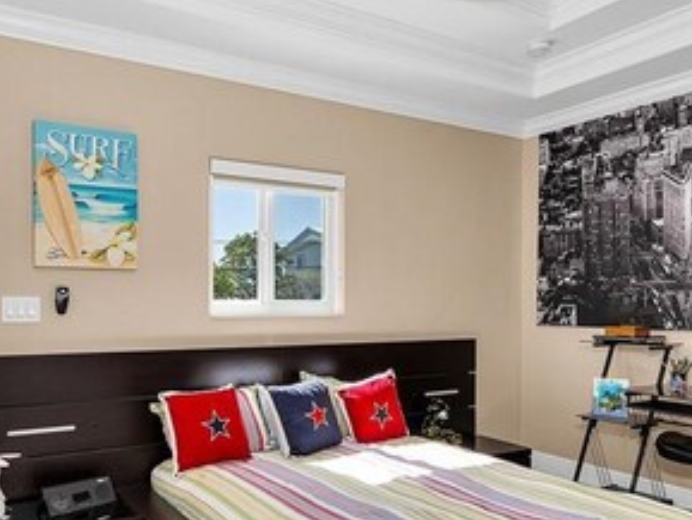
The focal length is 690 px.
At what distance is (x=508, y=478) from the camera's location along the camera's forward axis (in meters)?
3.15

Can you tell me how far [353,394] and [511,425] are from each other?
1878mm

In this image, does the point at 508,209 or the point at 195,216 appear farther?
the point at 508,209

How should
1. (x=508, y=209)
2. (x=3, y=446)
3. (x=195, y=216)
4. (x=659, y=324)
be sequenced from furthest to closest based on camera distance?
(x=508, y=209) > (x=659, y=324) > (x=195, y=216) > (x=3, y=446)

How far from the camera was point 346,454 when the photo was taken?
3.50m

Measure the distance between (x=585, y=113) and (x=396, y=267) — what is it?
5.52ft

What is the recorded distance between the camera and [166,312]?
12.1ft

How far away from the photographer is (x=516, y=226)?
539 cm

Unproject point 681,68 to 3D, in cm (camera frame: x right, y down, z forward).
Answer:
(191, -109, 431)

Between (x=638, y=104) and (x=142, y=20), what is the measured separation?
311 cm

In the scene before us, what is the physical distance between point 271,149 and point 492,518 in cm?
246

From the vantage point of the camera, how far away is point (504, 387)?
17.2 ft

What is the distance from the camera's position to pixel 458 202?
16.5ft

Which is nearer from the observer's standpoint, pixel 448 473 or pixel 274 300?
pixel 448 473

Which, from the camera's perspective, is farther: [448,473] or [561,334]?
[561,334]

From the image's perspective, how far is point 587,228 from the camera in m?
4.92

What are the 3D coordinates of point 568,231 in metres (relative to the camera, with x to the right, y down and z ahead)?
(1.52, -0.19, 5.05)

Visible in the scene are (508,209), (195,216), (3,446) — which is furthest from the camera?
(508,209)

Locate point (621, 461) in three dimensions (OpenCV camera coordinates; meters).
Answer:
(1.80, 1.35, 4.74)

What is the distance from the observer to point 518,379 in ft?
17.5

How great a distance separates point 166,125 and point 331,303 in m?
1.50

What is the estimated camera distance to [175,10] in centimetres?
335

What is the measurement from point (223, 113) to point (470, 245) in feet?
6.81
